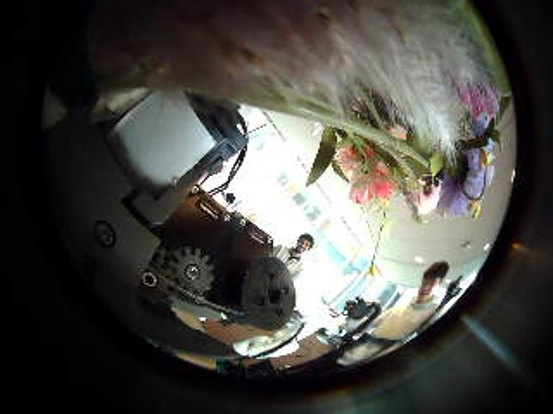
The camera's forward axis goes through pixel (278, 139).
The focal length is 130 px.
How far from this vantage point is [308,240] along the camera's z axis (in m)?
1.275
